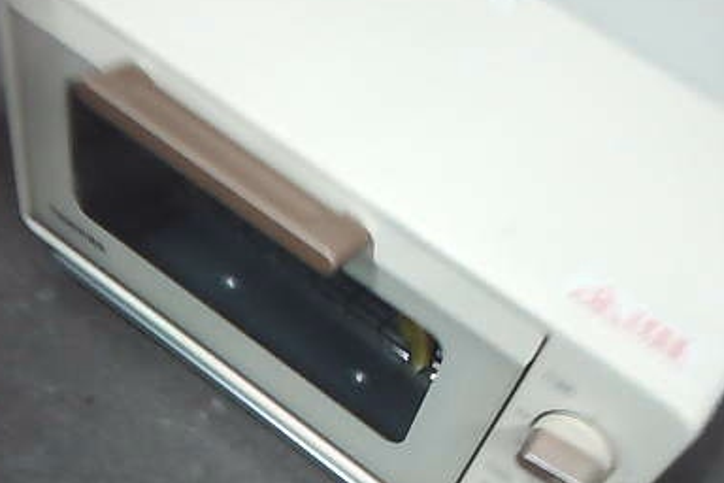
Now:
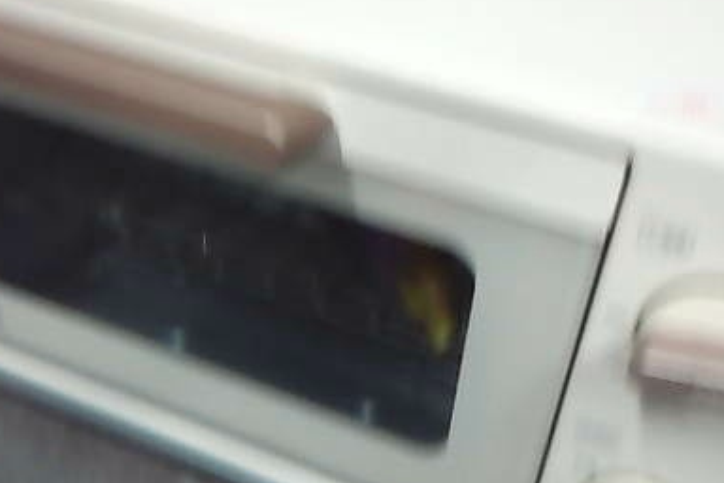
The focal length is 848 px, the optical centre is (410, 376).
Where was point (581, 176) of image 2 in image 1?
[517, 332]
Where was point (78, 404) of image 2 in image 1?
[148, 326]
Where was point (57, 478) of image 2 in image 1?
[124, 376]
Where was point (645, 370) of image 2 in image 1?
[526, 456]
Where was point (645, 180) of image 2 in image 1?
[553, 349]
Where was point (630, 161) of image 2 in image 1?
[547, 336]
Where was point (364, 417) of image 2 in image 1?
[352, 406]
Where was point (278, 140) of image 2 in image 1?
[329, 261]
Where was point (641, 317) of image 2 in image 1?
[537, 420]
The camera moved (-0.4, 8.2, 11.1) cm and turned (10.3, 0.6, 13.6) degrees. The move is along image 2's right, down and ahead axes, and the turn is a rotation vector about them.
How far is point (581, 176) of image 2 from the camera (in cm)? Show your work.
Match in image 1: (517, 332)
Lens distortion: small
With the camera's turn undone = (517, 332) rotated by (-10.3, -0.6, -13.6) degrees = (513, 461)
Disparity in y = 461 − 176 = 285 px
Pixels from centre = 461 − 376 = 85 px
Depth = (focal length × move down − pixels from centre × move ahead) ÷ disparity = (848 × 8.2 − 85 × 11.1) ÷ 285 = (6953.6 − 943.5) ÷ 285 = 6010.1 ÷ 285 = 21.1 cm
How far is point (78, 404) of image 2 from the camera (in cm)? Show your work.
Match in image 1: (148, 326)
Lens distortion: small
With the camera's turn undone = (148, 326) rotated by (-10.3, -0.6, -13.6) degrees = (149, 543)
Disparity in y = 543 − 404 = 139 px
Pixels from centre = 543 − 376 = 167 px
Depth = (focal length × move down − pixels from centre × move ahead) ÷ disparity = (848 × 8.2 − 167 × 11.1) ÷ 139 = (6953.6 − 1853.7) ÷ 139 = 5099.9 ÷ 139 = 36.7 cm
